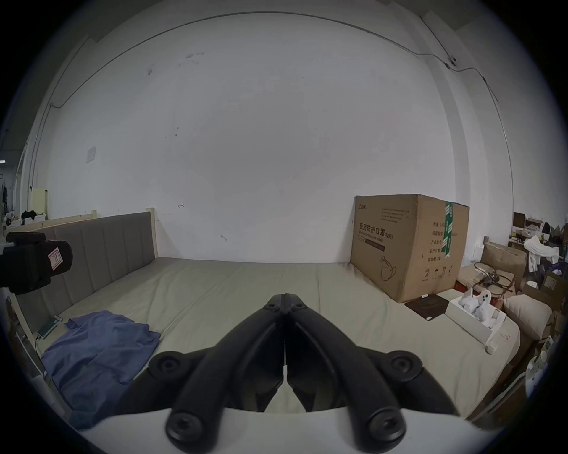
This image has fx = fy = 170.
If I'm looking through this camera, how far away is point [344, 190]? No need to be exact.
112 cm
what is distance of point [266, 85] to the camera
No need to be exact.
95 cm
Estimate the distance between the camera and point [422, 171]. No need to be exact.
111 cm
